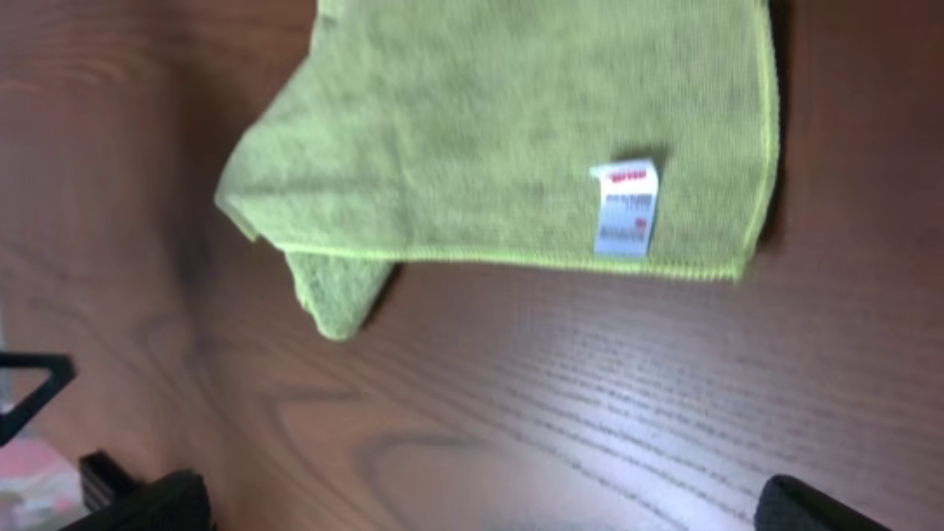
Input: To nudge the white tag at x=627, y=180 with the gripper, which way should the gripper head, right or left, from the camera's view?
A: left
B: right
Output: B
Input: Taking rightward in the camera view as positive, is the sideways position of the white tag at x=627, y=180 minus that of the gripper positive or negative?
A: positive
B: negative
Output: A
